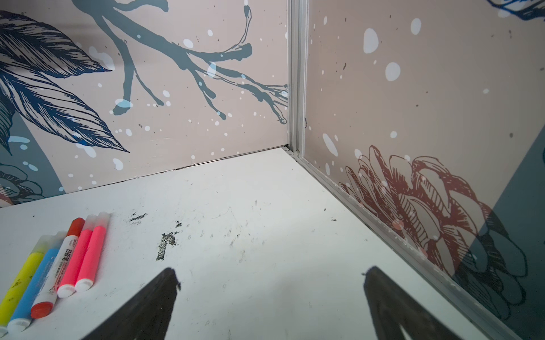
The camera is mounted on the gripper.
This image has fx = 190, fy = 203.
Say how far the tool tip is from the red cap seen at (76, 225). [cm]
36.0 cm
Does reaching the pink pen seen at (88, 271) mean moving the hand left or right?
left
If the end effector travels 20 cm straight along where it's pointed, does it stop short of the pink pen seen at (88, 271)? Yes or no?
no
